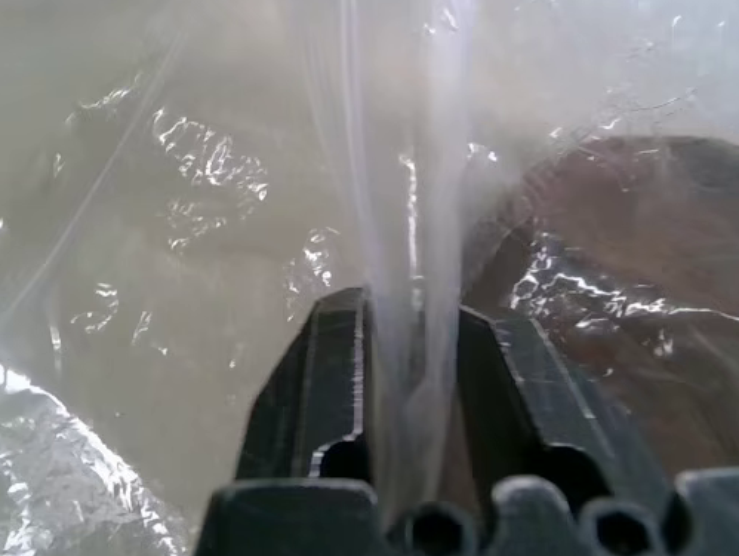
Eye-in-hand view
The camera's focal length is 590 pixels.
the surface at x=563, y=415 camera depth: 7 cm
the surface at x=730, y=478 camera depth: 6 cm
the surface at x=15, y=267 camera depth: 13 cm
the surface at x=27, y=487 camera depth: 12 cm
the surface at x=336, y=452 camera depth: 7 cm
